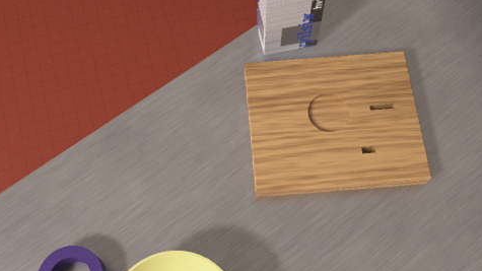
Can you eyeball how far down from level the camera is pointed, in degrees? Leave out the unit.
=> 68
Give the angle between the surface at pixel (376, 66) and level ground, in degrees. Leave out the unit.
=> 0
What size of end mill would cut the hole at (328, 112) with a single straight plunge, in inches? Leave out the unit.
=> 1.4
